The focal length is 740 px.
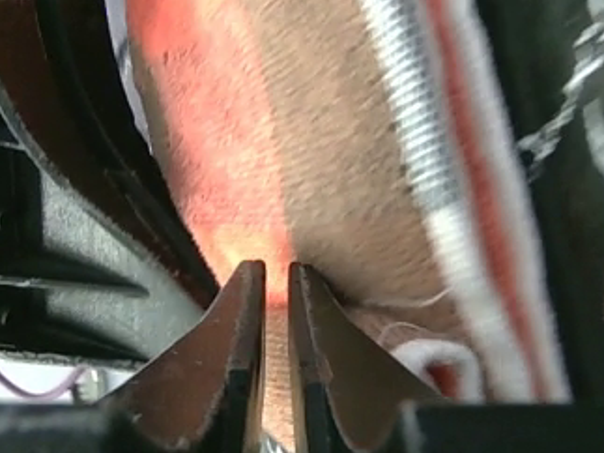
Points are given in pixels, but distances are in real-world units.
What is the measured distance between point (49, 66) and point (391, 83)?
129 millimetres

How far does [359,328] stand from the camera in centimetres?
10.7

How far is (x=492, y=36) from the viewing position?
0.103 meters

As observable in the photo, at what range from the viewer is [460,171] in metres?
0.097

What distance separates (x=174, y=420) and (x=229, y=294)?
5.0cm

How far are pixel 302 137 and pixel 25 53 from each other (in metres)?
0.102

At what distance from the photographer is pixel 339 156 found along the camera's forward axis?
117 mm

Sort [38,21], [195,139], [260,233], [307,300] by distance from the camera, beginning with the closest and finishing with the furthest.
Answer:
[307,300] < [260,233] < [195,139] < [38,21]

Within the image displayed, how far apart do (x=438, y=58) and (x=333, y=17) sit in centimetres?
2.0

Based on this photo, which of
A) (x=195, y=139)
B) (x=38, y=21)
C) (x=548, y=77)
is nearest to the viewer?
(x=548, y=77)

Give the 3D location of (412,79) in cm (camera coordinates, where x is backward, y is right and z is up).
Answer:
(-9.7, 1.5, 2.0)

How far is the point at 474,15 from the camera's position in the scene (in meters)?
0.097

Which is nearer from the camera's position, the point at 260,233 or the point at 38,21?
the point at 260,233

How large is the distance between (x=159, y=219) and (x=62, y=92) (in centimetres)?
4.4

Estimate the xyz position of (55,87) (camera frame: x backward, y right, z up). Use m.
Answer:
(-0.197, -0.068, 0.038)

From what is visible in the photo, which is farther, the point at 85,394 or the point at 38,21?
the point at 85,394

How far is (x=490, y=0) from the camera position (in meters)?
0.102

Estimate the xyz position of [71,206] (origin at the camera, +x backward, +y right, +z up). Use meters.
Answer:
(-0.199, -0.063, 0.005)

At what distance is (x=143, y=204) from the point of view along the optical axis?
203mm

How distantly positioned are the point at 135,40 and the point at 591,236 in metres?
0.147

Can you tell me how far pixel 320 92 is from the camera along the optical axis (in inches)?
4.63

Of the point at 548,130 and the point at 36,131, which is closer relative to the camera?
the point at 548,130

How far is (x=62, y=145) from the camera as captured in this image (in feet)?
0.635
